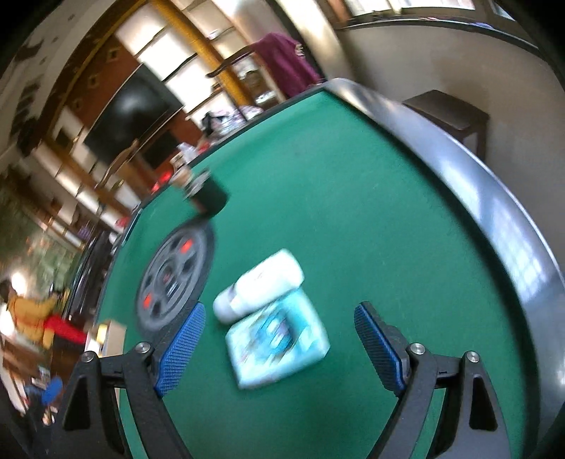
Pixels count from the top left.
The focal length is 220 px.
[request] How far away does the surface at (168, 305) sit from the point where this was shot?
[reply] 0.278 m
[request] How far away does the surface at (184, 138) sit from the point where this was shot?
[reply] 1.947 m
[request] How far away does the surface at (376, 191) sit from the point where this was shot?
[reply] 0.203 m
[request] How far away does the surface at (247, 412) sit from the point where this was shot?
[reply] 0.144 m
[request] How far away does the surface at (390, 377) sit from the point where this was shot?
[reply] 0.063 m
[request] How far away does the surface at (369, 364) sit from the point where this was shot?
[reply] 0.125 m
